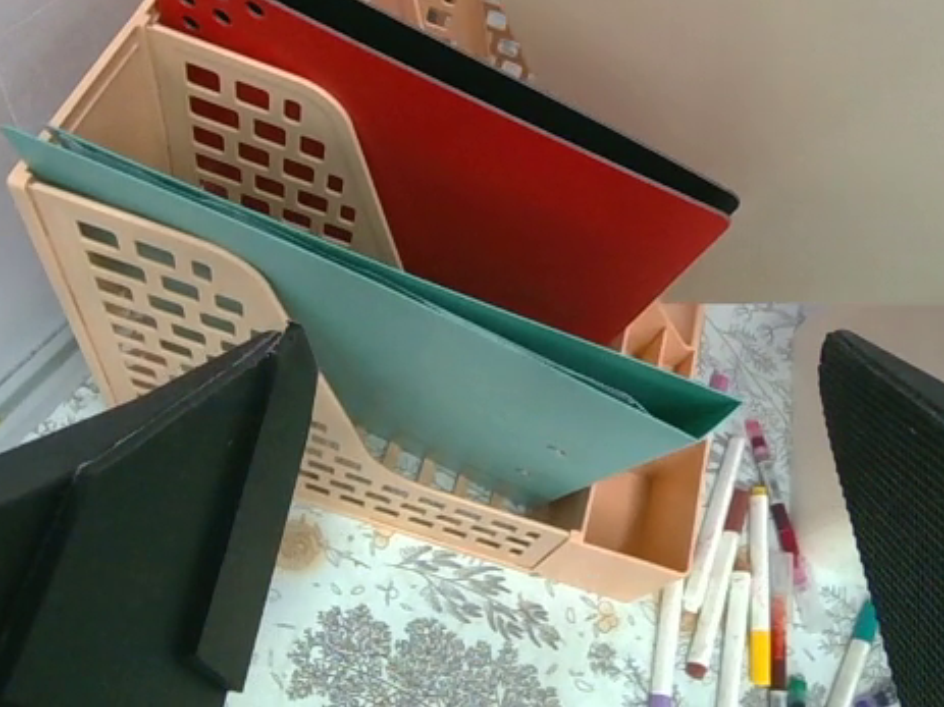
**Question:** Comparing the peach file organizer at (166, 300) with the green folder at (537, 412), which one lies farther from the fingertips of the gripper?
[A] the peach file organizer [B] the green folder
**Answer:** [A]

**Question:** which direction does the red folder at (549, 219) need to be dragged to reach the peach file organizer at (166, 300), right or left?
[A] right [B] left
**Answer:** [B]

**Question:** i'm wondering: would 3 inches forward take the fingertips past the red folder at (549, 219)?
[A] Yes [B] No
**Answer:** [B]

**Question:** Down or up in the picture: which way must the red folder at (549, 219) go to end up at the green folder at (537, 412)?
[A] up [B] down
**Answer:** [B]

